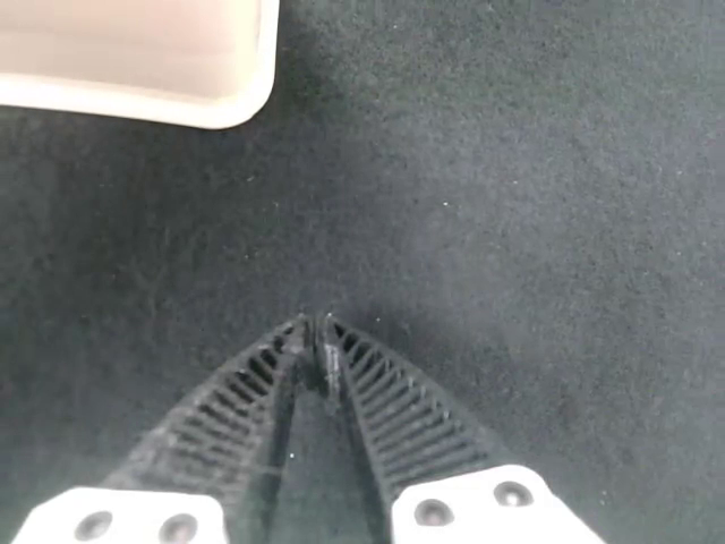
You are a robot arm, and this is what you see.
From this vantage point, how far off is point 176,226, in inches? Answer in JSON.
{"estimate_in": 5.4}

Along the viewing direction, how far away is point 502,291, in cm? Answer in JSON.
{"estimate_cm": 15.2}

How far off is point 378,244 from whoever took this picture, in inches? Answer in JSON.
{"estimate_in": 5.8}

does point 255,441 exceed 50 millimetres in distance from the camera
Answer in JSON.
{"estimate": true}

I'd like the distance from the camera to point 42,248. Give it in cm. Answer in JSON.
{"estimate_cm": 13.2}

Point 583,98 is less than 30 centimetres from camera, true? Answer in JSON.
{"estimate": true}

